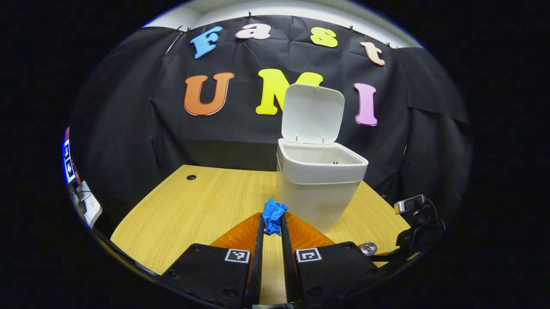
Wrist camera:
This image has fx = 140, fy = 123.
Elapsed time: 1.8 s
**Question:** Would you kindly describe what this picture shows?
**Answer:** A fisheye view shows a gripper over a wooden table with a white open-lidded bin, in front of a black curtain decorated with colourful letters.

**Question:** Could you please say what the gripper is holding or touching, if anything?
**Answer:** The gripper appears to be holding a crumpled blue item between its finger tips.

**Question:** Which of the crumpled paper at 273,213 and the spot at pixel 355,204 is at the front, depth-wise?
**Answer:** The crumpled paper at 273,213

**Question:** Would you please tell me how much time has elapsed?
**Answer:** The elapsed time is 1.8 s.

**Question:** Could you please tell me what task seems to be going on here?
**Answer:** Putting crumpled rubbish in a bin

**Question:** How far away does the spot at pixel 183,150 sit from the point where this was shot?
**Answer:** Around 73.5 centimeters

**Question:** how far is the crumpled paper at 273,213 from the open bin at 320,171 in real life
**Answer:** Around 13.2 centimeters

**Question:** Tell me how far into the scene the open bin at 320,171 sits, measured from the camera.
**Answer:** Around 23.2 centimeters

